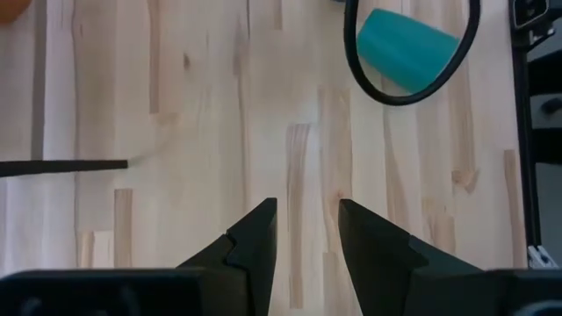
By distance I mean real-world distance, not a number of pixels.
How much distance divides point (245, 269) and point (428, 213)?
37.7 centimetres

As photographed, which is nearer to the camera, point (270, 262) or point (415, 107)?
point (270, 262)

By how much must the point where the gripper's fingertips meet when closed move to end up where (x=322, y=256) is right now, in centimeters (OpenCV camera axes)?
(4.0, 10.5, 25.6)

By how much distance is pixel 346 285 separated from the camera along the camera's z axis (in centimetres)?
36.4

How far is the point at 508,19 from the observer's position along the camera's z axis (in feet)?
1.291

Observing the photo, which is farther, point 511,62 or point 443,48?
point 511,62

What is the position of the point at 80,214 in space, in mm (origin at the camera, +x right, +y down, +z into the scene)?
(-256, 68, 355)

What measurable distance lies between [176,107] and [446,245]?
397 millimetres

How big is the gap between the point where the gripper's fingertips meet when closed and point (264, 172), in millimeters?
261

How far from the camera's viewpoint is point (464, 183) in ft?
1.241

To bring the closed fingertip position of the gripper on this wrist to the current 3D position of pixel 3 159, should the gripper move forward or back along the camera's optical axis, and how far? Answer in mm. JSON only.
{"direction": "forward", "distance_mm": 104}

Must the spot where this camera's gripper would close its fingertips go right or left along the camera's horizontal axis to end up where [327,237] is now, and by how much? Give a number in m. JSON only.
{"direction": "right", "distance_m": 0.046}

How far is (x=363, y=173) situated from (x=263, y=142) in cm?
13.7

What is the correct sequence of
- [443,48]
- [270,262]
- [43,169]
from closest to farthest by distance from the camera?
[270,262]
[43,169]
[443,48]

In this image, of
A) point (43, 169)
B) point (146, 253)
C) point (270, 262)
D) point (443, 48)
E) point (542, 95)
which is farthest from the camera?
point (542, 95)

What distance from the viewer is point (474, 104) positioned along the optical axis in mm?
385

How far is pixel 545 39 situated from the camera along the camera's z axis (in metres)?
0.368

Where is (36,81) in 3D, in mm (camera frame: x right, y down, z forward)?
(-194, -62, 221)

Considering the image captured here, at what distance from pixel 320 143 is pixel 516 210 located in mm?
281

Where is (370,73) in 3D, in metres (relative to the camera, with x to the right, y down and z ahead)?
(0.117, -0.117, 0.381)

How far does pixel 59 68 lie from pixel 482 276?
18.67 inches

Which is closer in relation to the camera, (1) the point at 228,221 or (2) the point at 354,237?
(2) the point at 354,237

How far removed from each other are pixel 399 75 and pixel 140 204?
0.354 metres

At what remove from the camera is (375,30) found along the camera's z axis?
32.9 centimetres

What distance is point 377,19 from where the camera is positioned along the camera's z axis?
32.9 cm

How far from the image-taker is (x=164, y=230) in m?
0.358

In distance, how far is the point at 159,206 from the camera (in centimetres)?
36.0
